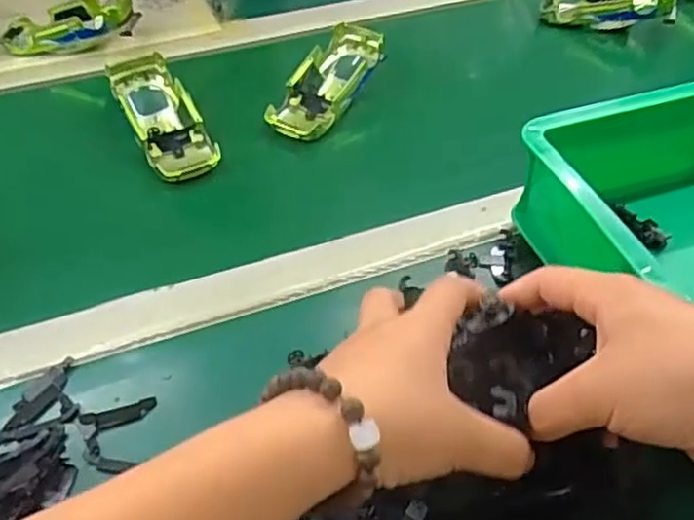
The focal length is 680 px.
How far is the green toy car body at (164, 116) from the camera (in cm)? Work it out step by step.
Edges: (133, 58), (197, 177)
True size ≈ 11.2 cm
Size in the image = √((197 − 133)² + (177 − 58)²) = 135 px
Depth = focal length × true size / size in the image = 680 × 11.2 / 135 = 56.4 cm
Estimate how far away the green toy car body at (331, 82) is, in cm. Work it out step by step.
Edges: (368, 29), (285, 136)
True size ≈ 11.9 cm
Size in the image = √((368 − 285)² + (136 − 29)²) = 135 px
Depth = focal length × true size / size in the image = 680 × 11.9 / 135 = 59.9 cm
